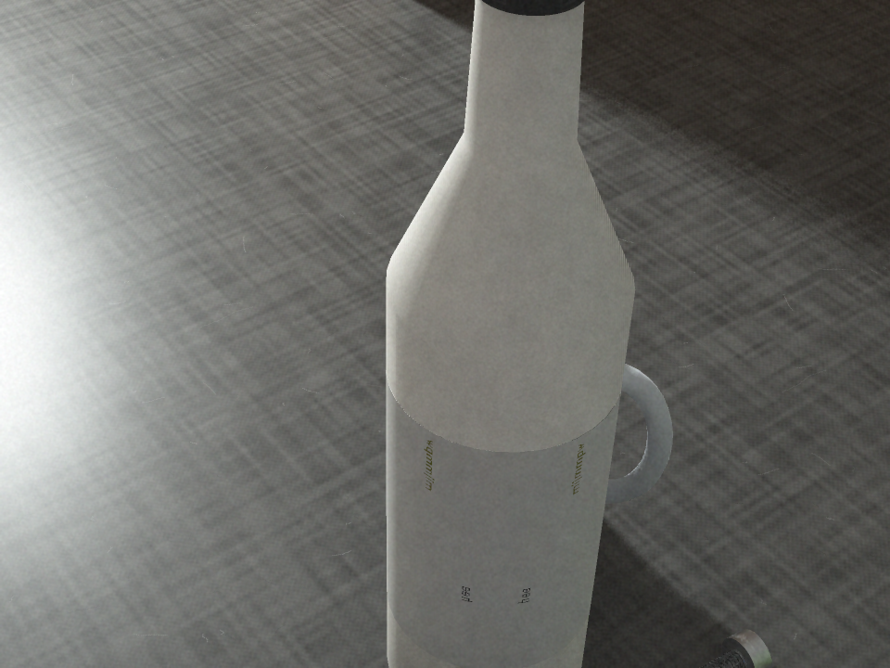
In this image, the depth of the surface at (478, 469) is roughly 44.5 centimetres.
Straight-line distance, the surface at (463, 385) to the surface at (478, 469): 3.4 centimetres.
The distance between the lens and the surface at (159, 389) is 67.3 centimetres.
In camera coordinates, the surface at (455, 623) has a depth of 49.7 centimetres.
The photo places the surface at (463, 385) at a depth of 42.5 centimetres.
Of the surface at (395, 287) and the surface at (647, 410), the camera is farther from the surface at (647, 410).
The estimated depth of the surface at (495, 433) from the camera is 43.4 centimetres.
